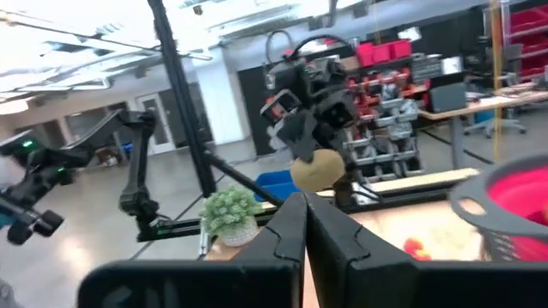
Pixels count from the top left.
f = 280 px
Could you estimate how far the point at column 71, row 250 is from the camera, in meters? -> 3.192m
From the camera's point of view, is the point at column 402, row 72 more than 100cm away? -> Yes
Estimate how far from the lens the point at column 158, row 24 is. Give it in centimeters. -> 68.6cm
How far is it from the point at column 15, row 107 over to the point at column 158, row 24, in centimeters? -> 556.9cm
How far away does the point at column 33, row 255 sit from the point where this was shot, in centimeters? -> 330.9cm
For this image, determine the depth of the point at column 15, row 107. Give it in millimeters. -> 4550mm
